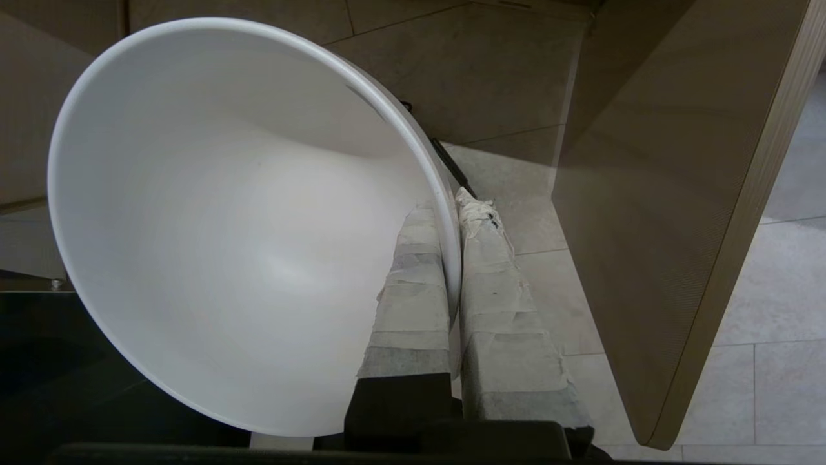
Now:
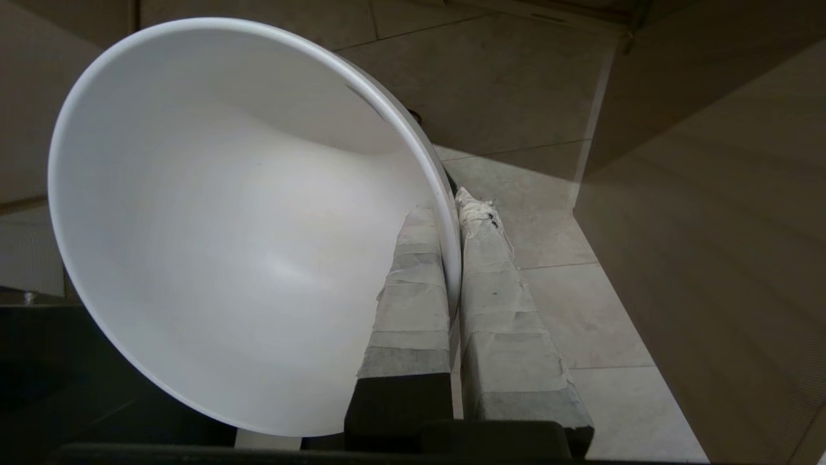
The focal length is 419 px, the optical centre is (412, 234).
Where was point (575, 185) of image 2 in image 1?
[553, 169]
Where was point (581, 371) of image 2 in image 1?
[569, 357]
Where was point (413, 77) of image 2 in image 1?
[390, 70]
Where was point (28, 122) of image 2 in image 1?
[22, 126]
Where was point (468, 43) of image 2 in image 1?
[441, 34]
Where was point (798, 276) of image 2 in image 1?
[683, 214]
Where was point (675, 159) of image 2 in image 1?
[616, 126]
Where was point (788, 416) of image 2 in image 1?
[671, 347]
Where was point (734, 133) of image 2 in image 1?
[651, 91]
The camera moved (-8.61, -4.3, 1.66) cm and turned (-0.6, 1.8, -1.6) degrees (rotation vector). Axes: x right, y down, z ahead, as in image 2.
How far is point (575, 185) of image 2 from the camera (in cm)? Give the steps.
Match in image 1: (553, 169)
Lens distortion: small
Without the rotation = (553, 169) rotated by (0.6, -1.8, 1.6) degrees = (541, 169)
Parallax in x = 541 - 575 = -34 px
Pixels from centre = 541 - 412 = 129 px
Depth = (focal length * move right - pixels from centre * move ahead) / parallax = (419 * (-8.61) - 129 * 1.66) / (-34) = (-3607.59 - 214.14) / (-34) = -3821.73 / (-34) = 112.4 cm
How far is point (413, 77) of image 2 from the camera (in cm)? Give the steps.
Match in image 1: (390, 70)
Lens distortion: small
Without the rotation = (390, 70) rotated by (0.6, -1.8, 1.6) degrees = (381, 64)
Parallax in x = 381 - 413 = -32 px
Pixels from centre = 381 - 412 = -31 px
Depth = (focal length * move right - pixels from centre * move ahead) / parallax = (419 * (-8.61) - (-31) * 1.66) / (-32) = (-3607.59 - (-51.46)) / (-32) = -3556.13 / (-32) = 111.1 cm
